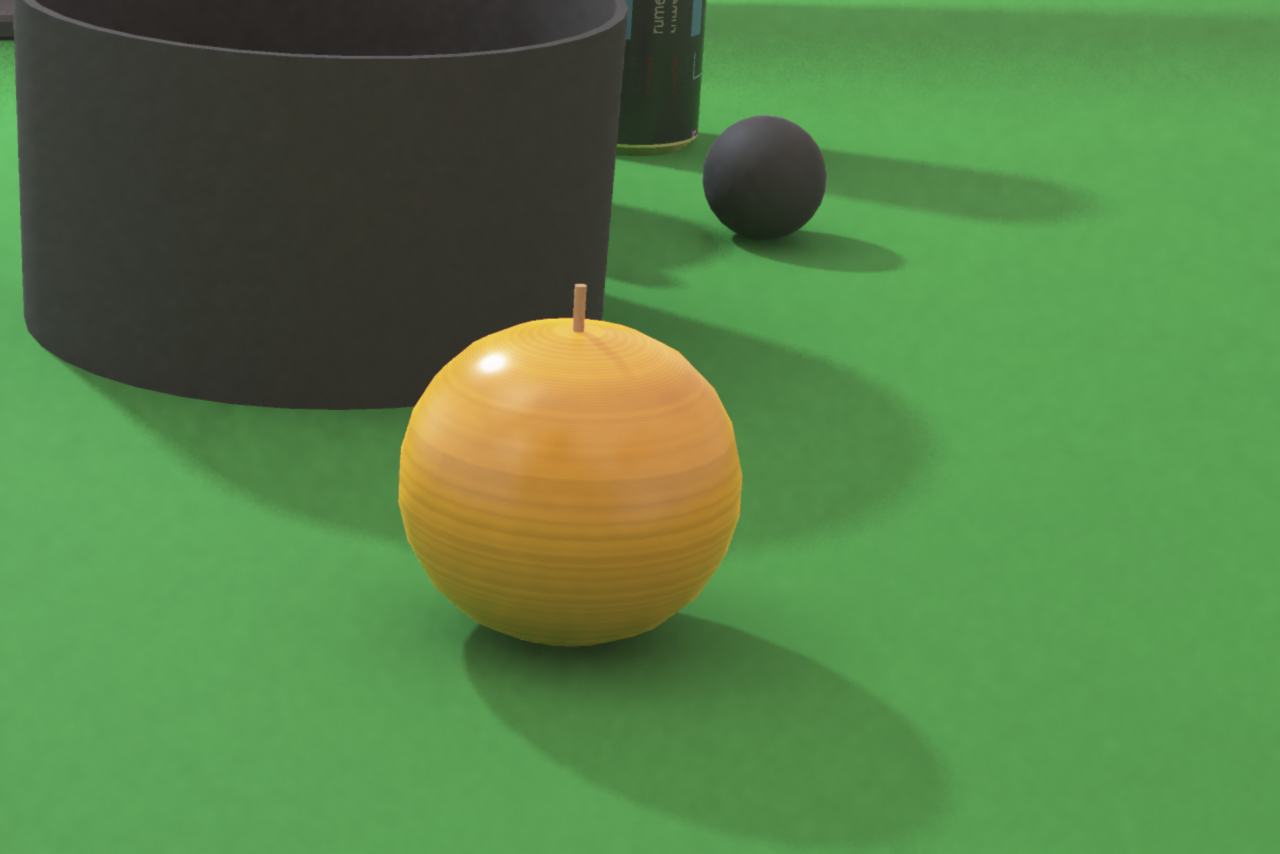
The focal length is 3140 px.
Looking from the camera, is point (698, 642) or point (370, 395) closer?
point (698, 642)

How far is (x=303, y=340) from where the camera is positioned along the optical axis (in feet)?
2.696

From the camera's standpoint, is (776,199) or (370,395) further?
(776,199)

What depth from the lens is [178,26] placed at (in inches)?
37.15

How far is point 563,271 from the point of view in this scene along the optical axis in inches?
33.73

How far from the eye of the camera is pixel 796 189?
99.1cm

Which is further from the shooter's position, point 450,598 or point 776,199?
point 776,199

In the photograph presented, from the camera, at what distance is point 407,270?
2.693 ft

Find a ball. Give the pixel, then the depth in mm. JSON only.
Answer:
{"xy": [764, 177], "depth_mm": 988}

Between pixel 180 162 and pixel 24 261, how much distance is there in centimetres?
8.7

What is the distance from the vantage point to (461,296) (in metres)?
0.831

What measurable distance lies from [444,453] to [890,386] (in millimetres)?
243

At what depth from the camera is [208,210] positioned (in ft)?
2.664

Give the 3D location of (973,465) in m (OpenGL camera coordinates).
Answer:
(0.087, -0.010, -0.817)

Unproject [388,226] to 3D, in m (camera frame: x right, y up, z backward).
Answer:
(-0.065, 0.052, -0.815)

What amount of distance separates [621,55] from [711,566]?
235 mm

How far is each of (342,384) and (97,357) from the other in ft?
0.228

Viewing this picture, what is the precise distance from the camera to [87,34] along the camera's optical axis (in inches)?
32.02
